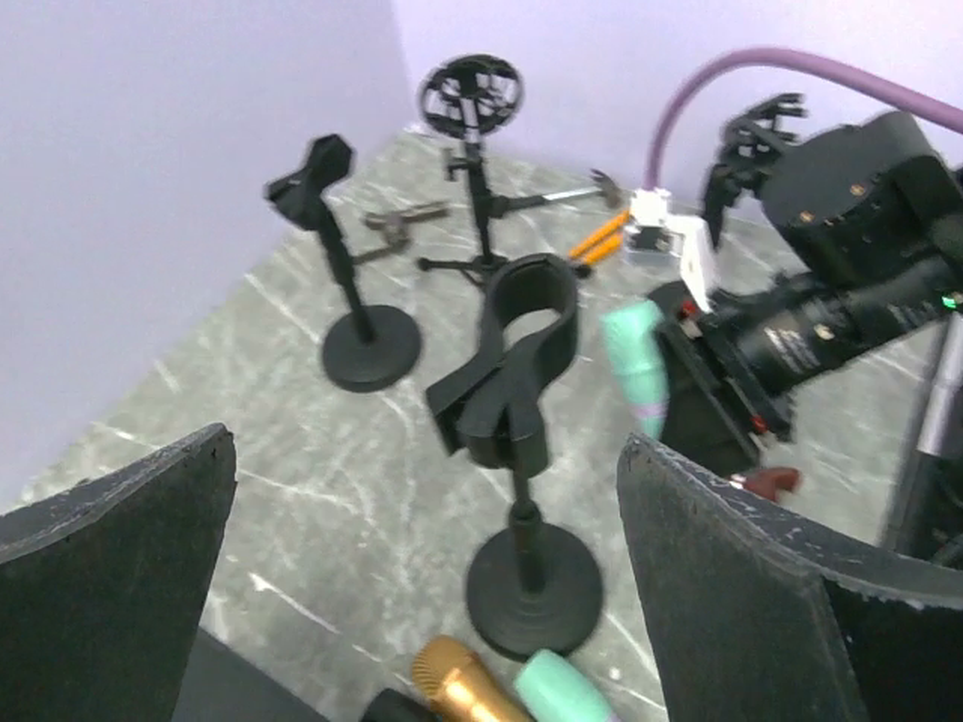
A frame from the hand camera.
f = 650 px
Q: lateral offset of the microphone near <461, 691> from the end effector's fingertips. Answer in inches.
right 0.5 in
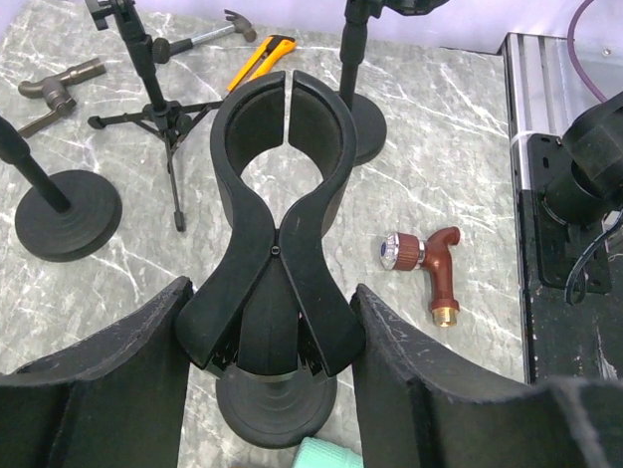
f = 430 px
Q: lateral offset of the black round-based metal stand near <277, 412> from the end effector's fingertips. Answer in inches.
left 0.4 in
